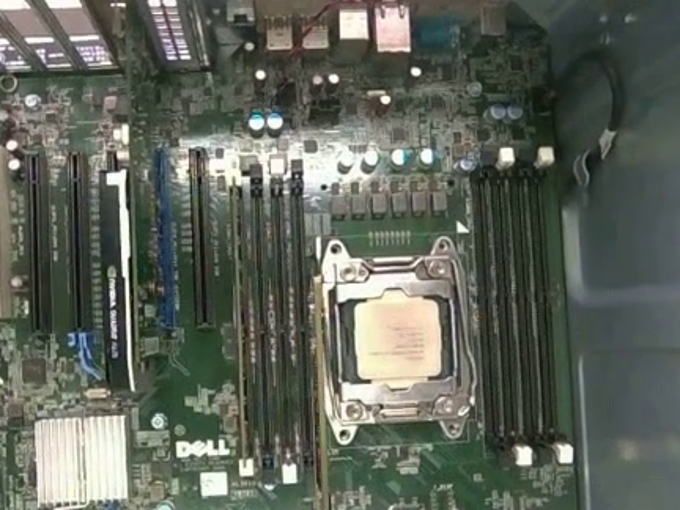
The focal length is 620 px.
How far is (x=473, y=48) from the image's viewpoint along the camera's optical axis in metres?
0.34

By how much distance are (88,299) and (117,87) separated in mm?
110

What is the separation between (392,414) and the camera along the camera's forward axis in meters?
0.31

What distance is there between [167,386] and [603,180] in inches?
9.19

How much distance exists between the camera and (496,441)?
1.031 ft

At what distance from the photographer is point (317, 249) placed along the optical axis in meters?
0.32

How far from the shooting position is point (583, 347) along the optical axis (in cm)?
31.9

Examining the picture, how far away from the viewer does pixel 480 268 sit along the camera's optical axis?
1.077 ft

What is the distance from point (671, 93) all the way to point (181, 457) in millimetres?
267

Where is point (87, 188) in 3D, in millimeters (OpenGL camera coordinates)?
(-128, 34, -309)

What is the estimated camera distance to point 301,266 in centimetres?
31.5

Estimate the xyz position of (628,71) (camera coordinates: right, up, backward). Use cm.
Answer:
(12.3, 7.8, -28.2)

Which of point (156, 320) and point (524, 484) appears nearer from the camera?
point (156, 320)

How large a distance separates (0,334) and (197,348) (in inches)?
3.89

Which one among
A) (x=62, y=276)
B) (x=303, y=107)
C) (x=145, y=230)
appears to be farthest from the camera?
(x=303, y=107)

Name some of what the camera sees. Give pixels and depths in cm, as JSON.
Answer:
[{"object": "motherboard", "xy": [197, 391], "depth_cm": 30.5}, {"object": "processor socket", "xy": [399, 342], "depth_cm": 31.3}]

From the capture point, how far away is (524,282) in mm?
329
